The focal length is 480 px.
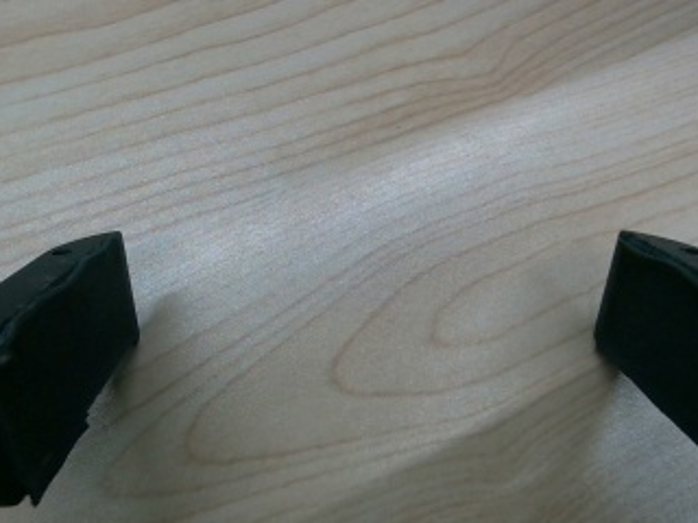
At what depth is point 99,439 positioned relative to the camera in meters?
0.087

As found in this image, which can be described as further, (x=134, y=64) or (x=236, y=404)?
(x=134, y=64)

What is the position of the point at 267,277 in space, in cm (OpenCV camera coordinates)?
(-1.8, 0.4, 10.2)

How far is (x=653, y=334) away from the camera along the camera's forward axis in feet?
0.252

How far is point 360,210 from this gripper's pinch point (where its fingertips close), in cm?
0.8

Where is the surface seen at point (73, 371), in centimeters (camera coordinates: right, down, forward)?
(-4.0, 1.6, 6.7)

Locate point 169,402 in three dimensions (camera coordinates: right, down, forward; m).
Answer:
(-0.035, 0.027, 0.091)

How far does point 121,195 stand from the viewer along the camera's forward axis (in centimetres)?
10.8

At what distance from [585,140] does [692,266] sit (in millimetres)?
61

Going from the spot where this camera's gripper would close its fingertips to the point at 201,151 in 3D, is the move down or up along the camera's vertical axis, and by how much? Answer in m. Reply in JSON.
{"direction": "up", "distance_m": 0.022}

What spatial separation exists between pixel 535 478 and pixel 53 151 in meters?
0.128

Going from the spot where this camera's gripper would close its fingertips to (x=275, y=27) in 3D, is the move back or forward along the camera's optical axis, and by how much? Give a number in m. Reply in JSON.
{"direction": "forward", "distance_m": 0.024}

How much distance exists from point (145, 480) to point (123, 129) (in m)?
0.081

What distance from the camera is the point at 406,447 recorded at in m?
0.090

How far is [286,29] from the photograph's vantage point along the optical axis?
5.16 inches

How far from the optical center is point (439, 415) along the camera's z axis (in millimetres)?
93

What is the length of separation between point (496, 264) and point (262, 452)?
0.205ft

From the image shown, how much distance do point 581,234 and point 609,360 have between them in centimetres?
3.1

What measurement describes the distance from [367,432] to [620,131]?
0.098 meters

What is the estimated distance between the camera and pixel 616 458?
91mm

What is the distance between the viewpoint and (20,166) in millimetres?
109

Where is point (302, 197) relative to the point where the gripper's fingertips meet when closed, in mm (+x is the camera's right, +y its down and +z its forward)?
(-12, -10, 2)

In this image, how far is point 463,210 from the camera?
111mm

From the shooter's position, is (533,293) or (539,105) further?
(539,105)

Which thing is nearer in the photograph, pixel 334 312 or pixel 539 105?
pixel 334 312
